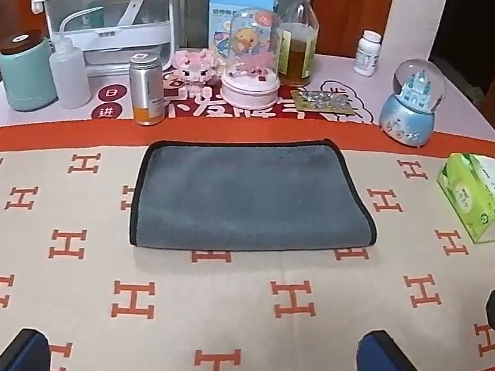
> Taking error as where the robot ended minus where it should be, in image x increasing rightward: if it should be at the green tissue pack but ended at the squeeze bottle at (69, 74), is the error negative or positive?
negative
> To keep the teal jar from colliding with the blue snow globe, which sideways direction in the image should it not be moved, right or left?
right
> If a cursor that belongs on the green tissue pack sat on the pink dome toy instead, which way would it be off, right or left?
left
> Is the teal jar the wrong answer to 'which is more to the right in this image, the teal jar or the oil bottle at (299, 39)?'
yes
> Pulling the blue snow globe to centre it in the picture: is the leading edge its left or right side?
left
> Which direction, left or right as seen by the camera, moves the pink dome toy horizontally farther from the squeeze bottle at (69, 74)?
right
